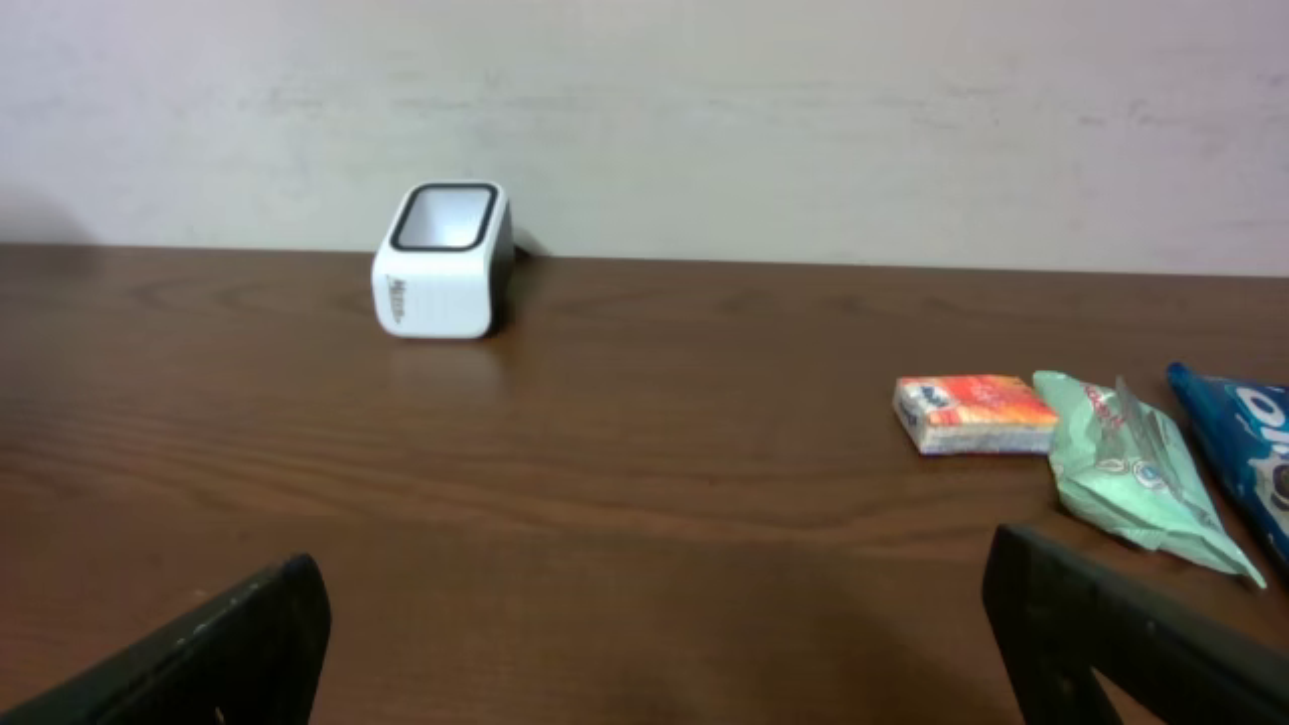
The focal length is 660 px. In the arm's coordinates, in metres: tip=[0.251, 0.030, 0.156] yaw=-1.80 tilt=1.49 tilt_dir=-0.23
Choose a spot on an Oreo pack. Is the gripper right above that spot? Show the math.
Oreo pack: pixel (1237, 409)
Spot straight below the gripper: below the image
Gap right in the image ≈ 0.317 m
Gap up in the image ≈ 0.225 m
Image right, in the arm's axes = (cos(yaw), sin(yaw)) = (cos(-1.80), sin(-1.80)) = (-0.227, -0.974)
Image up, in the arm's axes = (-sin(yaw), cos(yaw)) = (0.974, -0.227)
Move = gap right · image right + gap up · image up = 0.317 · (-0.227, -0.974) + 0.225 · (0.974, -0.227) = (0.147, -0.360) m
Goal = tip + move = (0.251, 0.030) + (0.147, -0.360) = (0.398, -0.330) m
Distance to move = √(0.147² + (-0.360)²) = 0.389 m
Lined up (within 0.02 m)? 0.389 ≥ 0.02, so no
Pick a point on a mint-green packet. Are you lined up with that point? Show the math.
Mint-green packet: pixel (1130, 486)
Spot straight below the gripper: below the image
Gap right in the image ≈ 0.231 m
Gap up in the image ≈ 0.174 m
Image right, in the arm's axes = (cos(yaw), sin(yaw)) = (cos(-1.80), sin(-1.80)) = (-0.227, -0.974)
Image up, in the arm's axes = (-sin(yaw), cos(yaw)) = (0.974, -0.227)
Move = gap right · image right + gap up · image up = 0.231 · (-0.227, -0.974) + 0.174 · (0.974, -0.227) = (0.117, -0.264) m
Goal = tip + move = (0.251, 0.030) + (0.117, -0.264) = (0.368, -0.234) m
Distance to move = √(0.117² + (-0.264)²) = 0.289 m
Lined up (within 0.02 m)? 0.289 ≥ 0.02, so no
